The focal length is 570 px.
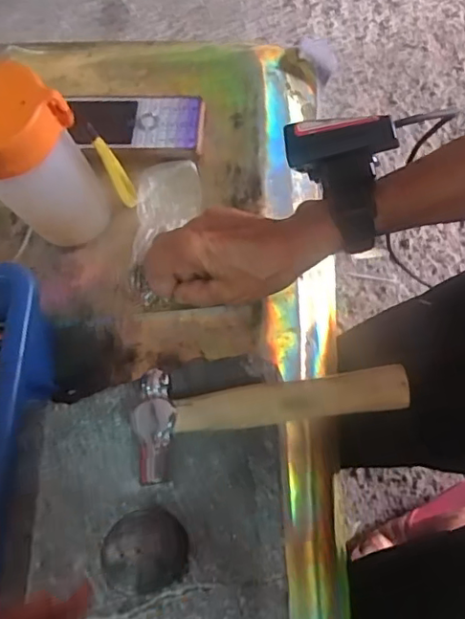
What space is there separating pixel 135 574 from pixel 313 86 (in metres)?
0.412

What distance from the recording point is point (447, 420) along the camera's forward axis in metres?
0.455

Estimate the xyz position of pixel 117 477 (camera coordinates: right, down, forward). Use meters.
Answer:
(-0.060, 0.092, 0.337)

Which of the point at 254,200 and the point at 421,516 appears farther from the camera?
the point at 421,516

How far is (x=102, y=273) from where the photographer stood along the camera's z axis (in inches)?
17.86

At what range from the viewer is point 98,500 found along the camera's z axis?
33.5cm

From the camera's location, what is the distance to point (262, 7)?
4.053 feet

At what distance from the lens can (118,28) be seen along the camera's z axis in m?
1.292

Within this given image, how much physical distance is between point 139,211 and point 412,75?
2.926ft

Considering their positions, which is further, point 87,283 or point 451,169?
point 87,283

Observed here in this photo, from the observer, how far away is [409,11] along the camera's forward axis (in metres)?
1.168

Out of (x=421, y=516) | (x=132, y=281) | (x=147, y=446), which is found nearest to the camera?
(x=147, y=446)

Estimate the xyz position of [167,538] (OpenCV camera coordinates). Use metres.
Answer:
(-0.029, 0.114, 0.303)

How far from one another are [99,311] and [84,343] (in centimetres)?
2.6

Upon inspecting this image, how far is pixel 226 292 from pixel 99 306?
0.108 m

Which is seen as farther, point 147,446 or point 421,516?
point 421,516

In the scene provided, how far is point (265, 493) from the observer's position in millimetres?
316

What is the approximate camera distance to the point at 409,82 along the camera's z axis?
43.75 inches

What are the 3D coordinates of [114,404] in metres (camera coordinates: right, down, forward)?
(-0.064, 0.054, 0.352)

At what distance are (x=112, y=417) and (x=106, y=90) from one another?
0.307m

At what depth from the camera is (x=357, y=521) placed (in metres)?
0.848

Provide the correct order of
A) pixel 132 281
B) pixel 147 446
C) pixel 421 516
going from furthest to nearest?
pixel 421 516 > pixel 132 281 > pixel 147 446

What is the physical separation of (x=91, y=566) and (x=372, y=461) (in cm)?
23.2
